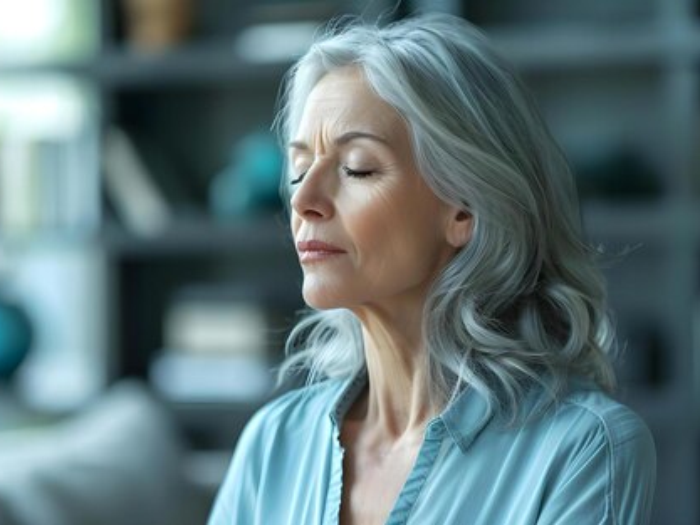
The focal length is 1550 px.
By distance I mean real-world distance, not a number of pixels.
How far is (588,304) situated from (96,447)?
100 cm

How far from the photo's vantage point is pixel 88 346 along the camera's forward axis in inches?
157

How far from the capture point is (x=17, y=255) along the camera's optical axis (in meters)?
4.03

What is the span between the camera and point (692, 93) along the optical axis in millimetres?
3444

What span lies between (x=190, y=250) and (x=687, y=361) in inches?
47.7

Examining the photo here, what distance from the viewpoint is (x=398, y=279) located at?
4.62ft

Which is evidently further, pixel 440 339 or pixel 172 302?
pixel 172 302

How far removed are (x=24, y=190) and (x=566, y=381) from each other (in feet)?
8.70

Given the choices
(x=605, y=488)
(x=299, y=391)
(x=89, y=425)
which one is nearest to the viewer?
(x=605, y=488)

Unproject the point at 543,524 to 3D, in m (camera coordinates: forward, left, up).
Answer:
(1.34, -0.17, -0.23)

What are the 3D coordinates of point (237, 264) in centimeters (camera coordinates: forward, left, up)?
(403, 29, 0)

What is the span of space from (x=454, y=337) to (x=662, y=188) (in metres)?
2.38

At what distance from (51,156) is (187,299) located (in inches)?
19.4

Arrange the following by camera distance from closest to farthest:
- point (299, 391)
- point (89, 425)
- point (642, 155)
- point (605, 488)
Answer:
point (605, 488) → point (299, 391) → point (89, 425) → point (642, 155)

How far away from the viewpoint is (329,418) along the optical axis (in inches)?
60.2

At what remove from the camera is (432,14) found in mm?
1509

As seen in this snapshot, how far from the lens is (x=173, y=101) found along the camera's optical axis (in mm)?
4033

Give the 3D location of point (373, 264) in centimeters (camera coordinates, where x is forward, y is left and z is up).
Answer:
(140, -2, 0)

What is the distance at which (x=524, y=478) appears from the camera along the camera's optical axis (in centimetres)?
138

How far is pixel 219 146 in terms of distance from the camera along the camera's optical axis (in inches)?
158

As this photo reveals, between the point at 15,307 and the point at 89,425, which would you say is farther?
the point at 15,307

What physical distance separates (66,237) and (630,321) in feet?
4.54

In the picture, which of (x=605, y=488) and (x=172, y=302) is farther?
(x=172, y=302)
